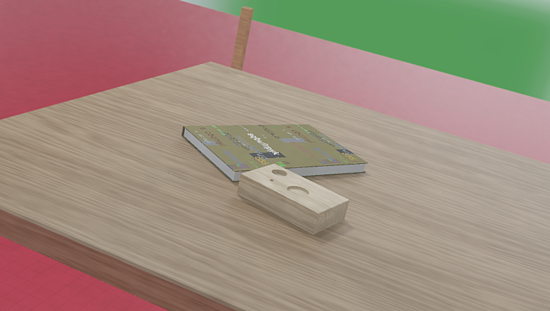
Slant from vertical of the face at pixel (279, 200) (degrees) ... 0
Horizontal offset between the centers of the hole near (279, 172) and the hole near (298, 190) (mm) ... 44
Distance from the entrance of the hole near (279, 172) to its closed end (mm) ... 5
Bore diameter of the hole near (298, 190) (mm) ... 23
